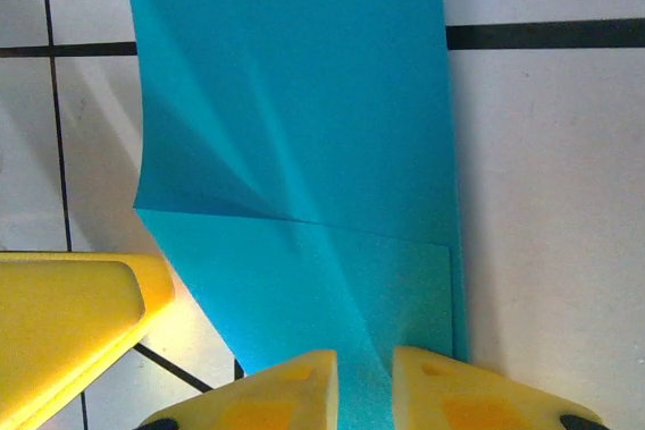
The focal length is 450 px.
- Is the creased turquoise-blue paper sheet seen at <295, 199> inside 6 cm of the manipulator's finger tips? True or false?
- True
